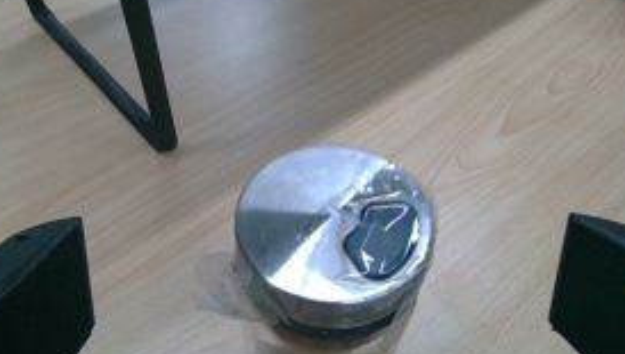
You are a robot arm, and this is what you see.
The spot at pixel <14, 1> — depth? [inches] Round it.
22 in.
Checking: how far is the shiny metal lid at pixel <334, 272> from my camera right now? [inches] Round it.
7 in.
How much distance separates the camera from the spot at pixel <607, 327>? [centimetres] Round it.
9 cm.
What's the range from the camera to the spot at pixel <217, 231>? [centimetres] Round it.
35 cm.
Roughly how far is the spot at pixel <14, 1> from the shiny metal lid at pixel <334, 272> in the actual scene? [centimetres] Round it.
57 cm.
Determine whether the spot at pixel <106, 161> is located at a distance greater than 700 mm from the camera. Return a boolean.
False
